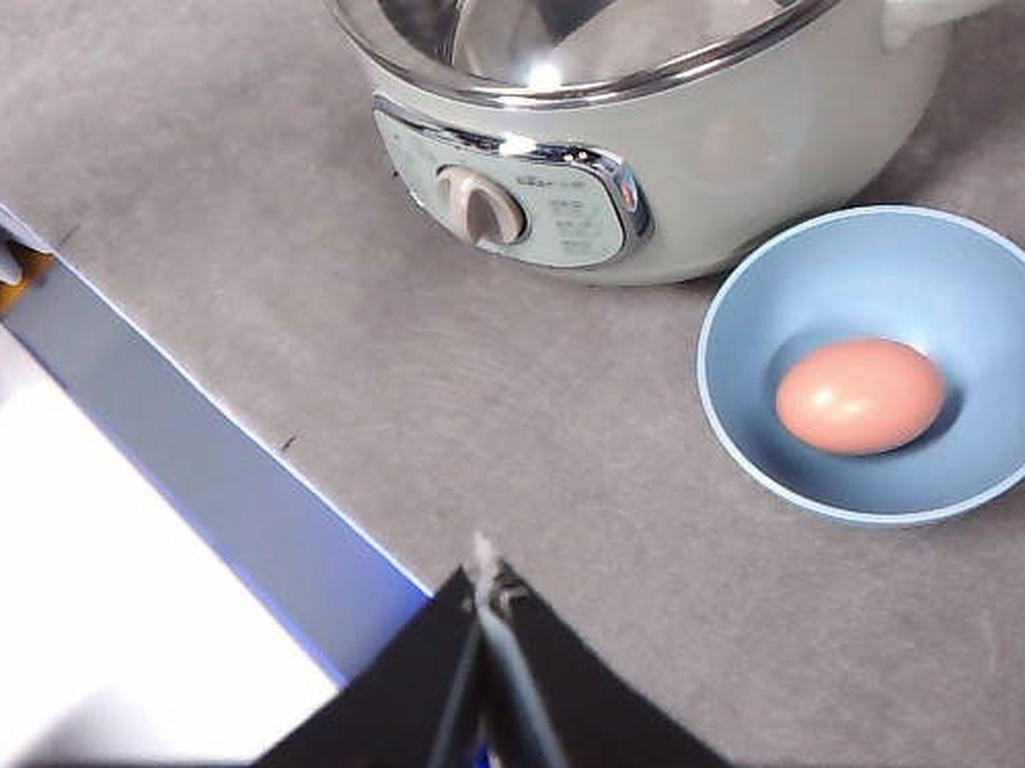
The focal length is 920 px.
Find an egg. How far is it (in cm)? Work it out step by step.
Pixel: (861, 395)
Endpoints: (860, 339), (860, 454)
Apparent size = 454 − 339 = 115 px
Real size ≈ 4.3 cm
Depth = focal length × real size ÷ apparent size = 920 × 4.3 ÷ 115 = 34.4 cm
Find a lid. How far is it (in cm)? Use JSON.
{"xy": [500, 11], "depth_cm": 45.7}
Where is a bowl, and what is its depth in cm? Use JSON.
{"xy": [925, 278], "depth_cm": 35.4}
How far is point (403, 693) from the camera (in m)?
0.091
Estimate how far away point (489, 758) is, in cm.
11.8
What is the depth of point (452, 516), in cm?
40.8
